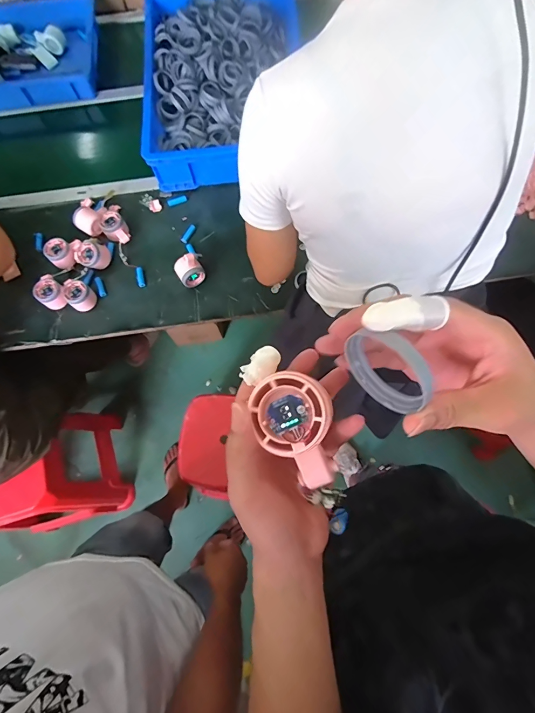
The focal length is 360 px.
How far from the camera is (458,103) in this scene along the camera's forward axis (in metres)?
0.382

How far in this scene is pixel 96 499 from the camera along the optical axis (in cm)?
114.9

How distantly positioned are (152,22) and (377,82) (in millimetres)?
922

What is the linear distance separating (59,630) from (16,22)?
151.4cm

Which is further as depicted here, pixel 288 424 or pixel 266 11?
pixel 266 11

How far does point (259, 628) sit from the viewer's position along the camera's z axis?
270 millimetres

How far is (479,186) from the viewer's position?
1.388 ft

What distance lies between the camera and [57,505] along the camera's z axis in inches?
40.10

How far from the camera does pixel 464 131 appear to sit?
39.6 centimetres

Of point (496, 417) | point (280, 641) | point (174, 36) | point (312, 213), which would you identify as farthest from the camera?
point (174, 36)

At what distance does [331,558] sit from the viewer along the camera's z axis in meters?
0.423

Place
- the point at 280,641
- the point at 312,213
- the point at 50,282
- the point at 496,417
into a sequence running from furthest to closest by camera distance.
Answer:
the point at 50,282, the point at 312,213, the point at 280,641, the point at 496,417

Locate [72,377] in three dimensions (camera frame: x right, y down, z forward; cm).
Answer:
(-56.2, 6.0, 104.6)

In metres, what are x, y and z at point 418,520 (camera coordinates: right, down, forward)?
(0.171, 0.186, 0.412)

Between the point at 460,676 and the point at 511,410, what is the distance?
0.181 metres

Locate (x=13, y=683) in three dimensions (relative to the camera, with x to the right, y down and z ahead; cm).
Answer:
(-21.5, 27.6, 30.7)

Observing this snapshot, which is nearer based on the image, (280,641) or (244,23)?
(280,641)

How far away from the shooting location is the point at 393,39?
360 millimetres

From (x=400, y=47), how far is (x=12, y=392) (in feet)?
3.179

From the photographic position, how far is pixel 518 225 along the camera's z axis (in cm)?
87.7

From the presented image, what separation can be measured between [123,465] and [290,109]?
4.446 feet

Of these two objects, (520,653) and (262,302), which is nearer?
(520,653)

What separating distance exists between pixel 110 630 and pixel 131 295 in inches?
25.45
